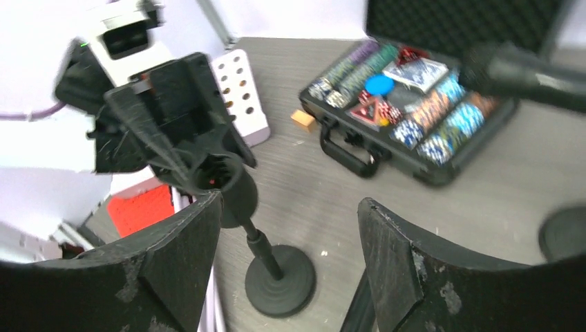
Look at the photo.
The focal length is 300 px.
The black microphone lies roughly 22.8 centimetres from the fingertips.
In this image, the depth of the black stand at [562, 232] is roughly 36.4 centimetres.
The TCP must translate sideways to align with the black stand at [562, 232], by 33.3 centimetres right.
